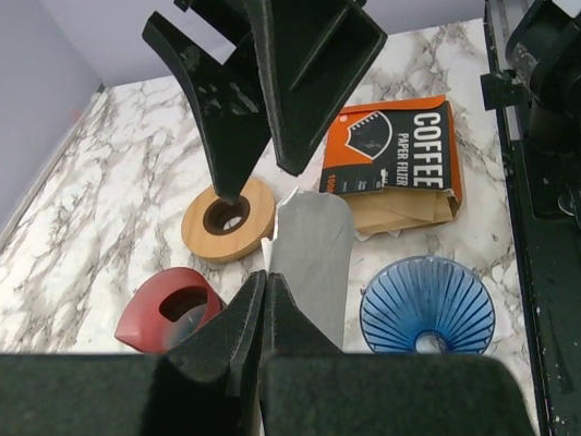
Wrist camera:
Please give distance of point <132, 75> from point <160, 293>.
[A] 45.1 cm
[B] 68.4 cm
B
Is point <346, 2> or point <160, 293> the nearer one?
[A] point <346, 2>
[B] point <160, 293>
A
what's the real distance point <251, 83> to point <400, 214>
[A] 11.8 cm
[B] 21.5 cm
[C] 39.2 cm
B
Judging by depth only, is point <132, 75> nearer to the viewer than point <400, 214>?
[A] Yes
[B] No
B
For point <251, 83> and point <10, 114>, which is farther from the camera?
[A] point <10, 114>
[B] point <251, 83>
A
